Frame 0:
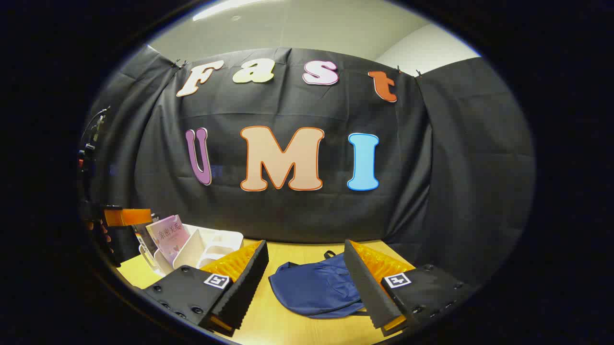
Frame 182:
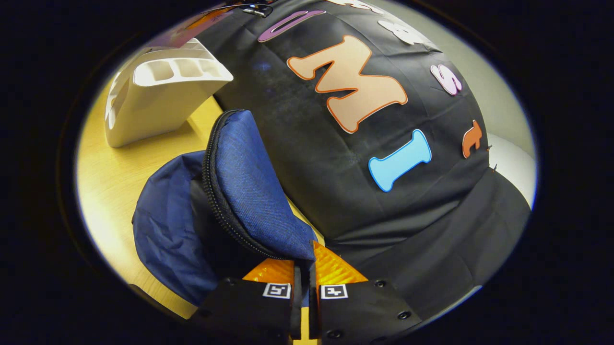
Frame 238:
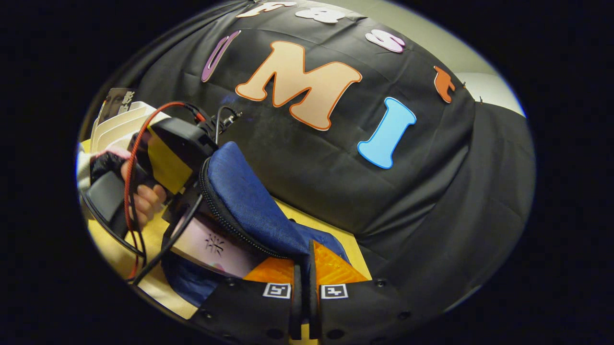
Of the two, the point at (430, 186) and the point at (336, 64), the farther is the point at (430, 186).
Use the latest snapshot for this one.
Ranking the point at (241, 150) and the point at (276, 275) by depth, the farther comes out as the point at (241, 150).
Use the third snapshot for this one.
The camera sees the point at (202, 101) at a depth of 461 millimetres.
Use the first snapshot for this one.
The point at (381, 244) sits 746 millimetres from the camera.
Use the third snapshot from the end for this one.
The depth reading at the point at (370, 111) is 708 millimetres.
